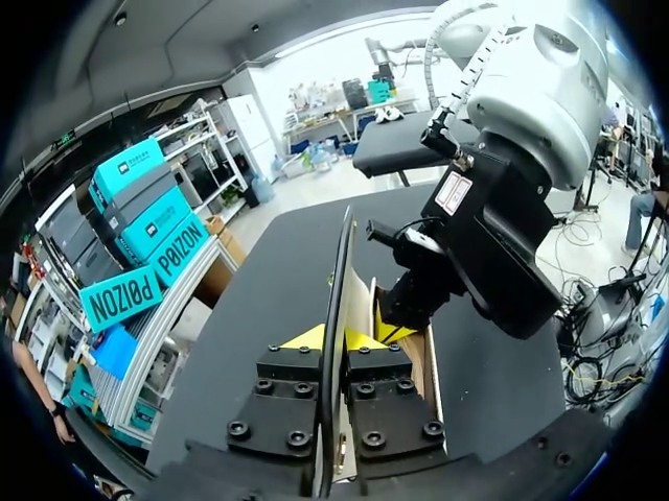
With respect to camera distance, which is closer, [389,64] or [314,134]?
[389,64]

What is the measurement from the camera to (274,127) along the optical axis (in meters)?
4.20

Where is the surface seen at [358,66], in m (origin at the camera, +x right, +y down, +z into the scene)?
(0.509, -3.887, 3.499)

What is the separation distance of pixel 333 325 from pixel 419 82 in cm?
493.0

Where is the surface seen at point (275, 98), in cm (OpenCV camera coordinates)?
(-135.2, -347.0, 412.4)

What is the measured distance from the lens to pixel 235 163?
3.43m

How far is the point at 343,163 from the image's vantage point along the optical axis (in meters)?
3.73

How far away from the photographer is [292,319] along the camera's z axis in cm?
39.3

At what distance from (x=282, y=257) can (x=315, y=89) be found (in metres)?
4.99

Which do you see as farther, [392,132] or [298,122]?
[298,122]

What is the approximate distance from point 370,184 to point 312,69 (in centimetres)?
344.0

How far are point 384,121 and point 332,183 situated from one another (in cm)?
152.4

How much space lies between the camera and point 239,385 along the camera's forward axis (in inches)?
12.03

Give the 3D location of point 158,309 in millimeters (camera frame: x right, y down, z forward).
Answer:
(-662, 229, 616)

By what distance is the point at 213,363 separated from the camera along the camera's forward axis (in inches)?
14.10

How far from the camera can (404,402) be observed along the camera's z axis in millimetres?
62

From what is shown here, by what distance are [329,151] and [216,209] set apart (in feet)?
7.56

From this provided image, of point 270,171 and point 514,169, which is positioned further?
point 270,171

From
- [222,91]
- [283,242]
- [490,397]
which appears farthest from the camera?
[222,91]

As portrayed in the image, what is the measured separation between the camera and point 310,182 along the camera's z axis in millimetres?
3531

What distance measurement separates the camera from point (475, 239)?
0.09 metres

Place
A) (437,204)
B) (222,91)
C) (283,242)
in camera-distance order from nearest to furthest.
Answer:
(437,204), (283,242), (222,91)

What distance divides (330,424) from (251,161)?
4.18 m
